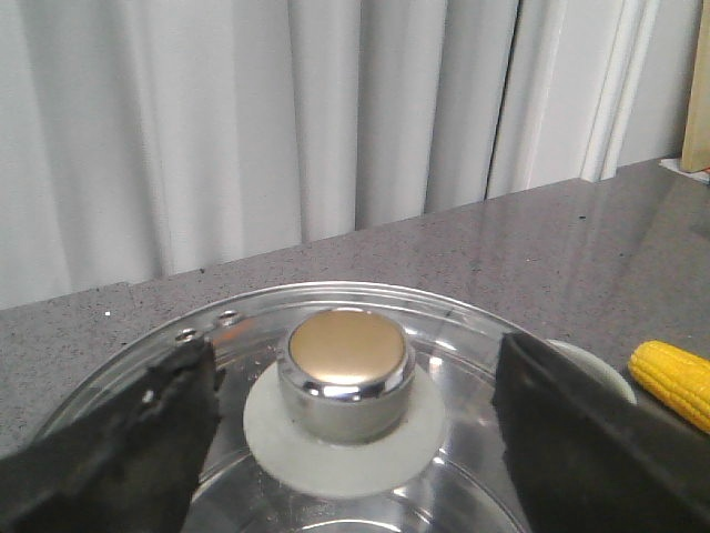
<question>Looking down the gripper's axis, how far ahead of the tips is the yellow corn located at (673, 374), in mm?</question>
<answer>That'd be 251 mm.</answer>
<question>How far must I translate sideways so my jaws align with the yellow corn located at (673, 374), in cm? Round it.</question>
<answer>24 cm to the right, approximately.</answer>
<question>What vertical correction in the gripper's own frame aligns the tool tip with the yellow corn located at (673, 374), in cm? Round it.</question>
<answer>Move 16 cm down.</answer>
